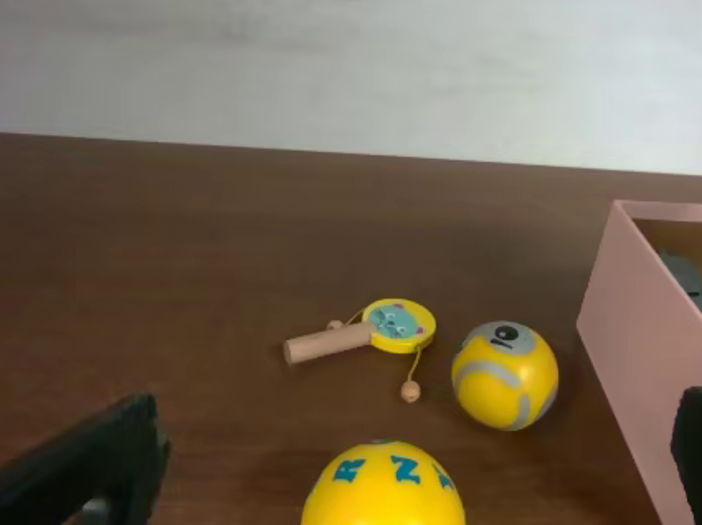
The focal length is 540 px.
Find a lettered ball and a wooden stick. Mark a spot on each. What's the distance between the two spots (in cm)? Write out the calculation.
Lettered ball: at (506, 368), depth ≈ 27.3 cm
Wooden stick: at (311, 345), depth ≈ 32.5 cm
Difference across the image ≈ 11.0 cm
Depth difference = 32.5 − 27.3 = 5.2 cm
Distance = √(difference across the image² + depth difference²) = √(11.0² + 5.2²) = 12.2 cm
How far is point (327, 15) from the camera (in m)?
0.539
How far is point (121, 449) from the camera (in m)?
0.082
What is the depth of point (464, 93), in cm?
58.7
